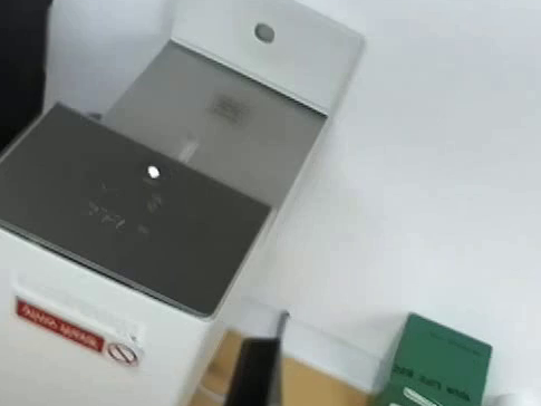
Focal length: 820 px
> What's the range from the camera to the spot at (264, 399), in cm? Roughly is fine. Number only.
13
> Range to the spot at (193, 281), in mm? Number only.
583
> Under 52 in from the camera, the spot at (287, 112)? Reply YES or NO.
YES.
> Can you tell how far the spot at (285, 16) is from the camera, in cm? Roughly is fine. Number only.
82
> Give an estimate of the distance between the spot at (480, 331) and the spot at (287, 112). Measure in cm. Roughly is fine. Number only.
43
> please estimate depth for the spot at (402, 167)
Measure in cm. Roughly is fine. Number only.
91
